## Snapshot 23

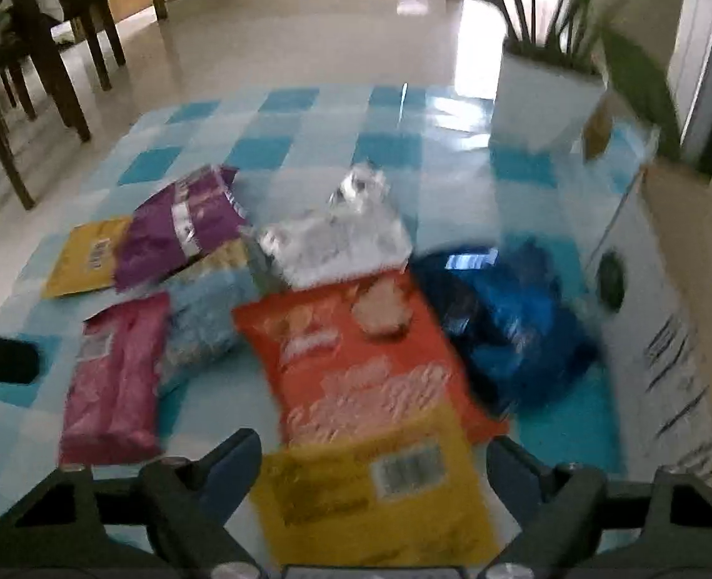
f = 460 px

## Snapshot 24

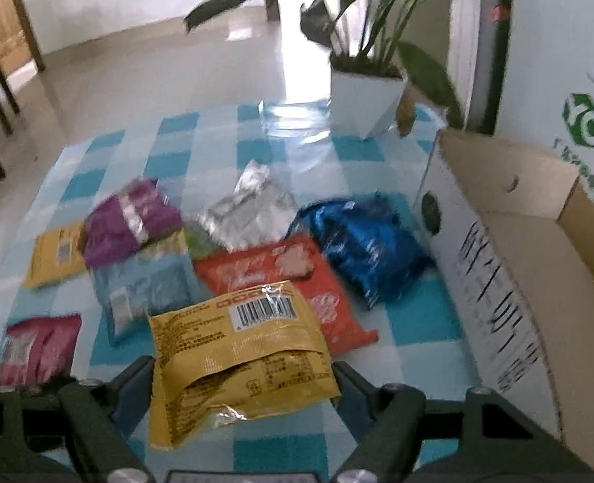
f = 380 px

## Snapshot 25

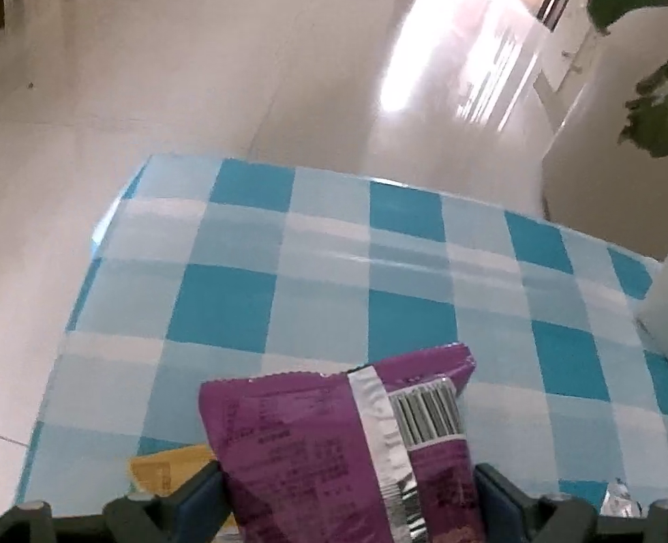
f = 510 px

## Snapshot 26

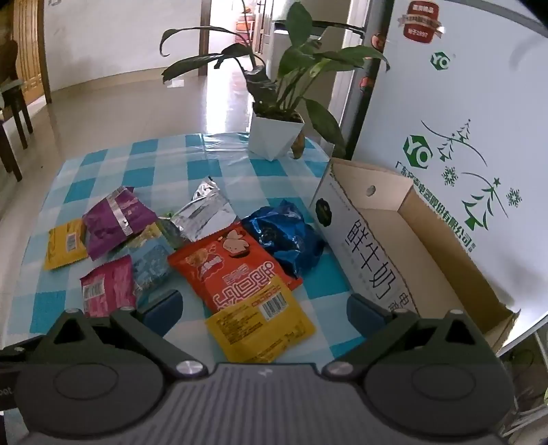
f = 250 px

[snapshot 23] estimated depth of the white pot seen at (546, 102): 32.5 cm.
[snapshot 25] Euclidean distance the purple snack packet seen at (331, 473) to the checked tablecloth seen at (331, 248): 21.4 cm.
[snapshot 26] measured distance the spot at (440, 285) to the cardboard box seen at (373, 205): 16.9 cm.
